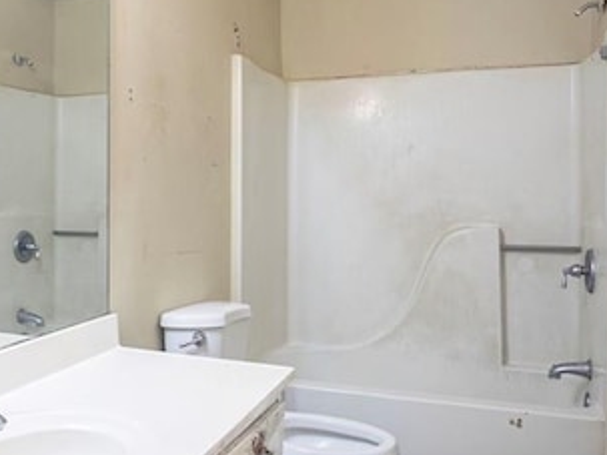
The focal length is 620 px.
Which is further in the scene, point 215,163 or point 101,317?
point 215,163

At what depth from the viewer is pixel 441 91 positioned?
9.84 ft

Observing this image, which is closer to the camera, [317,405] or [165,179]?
[165,179]

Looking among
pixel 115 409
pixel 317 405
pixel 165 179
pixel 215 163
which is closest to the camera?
pixel 115 409

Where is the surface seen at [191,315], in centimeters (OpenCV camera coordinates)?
(-36, 27, 195)

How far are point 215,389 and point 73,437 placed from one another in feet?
1.06

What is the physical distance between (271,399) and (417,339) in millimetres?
1770

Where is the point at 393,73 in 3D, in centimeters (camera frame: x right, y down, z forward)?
(42, -74, 304)

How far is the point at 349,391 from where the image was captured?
2.82 metres

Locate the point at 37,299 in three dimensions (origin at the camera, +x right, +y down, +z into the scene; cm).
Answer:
(-64, 18, 144)

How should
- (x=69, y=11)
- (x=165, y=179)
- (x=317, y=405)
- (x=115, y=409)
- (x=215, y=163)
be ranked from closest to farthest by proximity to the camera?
(x=115, y=409) < (x=69, y=11) < (x=165, y=179) < (x=215, y=163) < (x=317, y=405)

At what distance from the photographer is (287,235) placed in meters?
3.15

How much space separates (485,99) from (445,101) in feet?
0.56

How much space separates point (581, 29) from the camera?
2.87m

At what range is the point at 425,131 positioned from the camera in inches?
119

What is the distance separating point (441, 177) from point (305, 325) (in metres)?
0.96

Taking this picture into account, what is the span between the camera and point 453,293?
3.02m

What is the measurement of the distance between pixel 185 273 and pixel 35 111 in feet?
2.78

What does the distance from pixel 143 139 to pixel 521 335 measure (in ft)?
6.49

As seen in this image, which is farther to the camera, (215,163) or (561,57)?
(561,57)

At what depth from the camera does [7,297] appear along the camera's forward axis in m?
1.35

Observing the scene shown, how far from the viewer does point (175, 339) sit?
1929 mm

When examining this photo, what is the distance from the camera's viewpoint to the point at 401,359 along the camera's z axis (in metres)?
3.07
